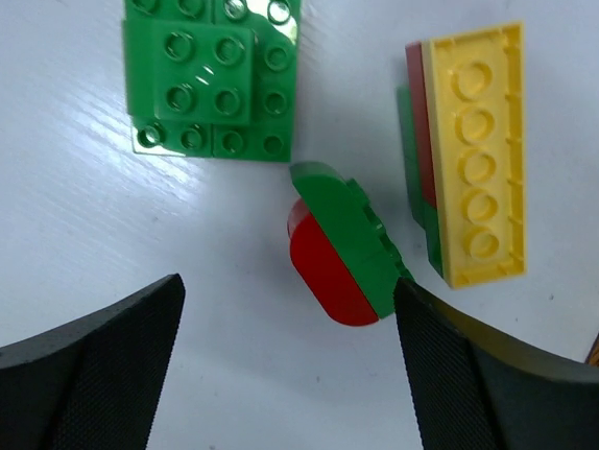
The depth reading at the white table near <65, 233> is 8.0 inches.
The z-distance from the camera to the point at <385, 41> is 7.1 inches.
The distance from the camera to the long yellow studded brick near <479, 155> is 6.0 inches.
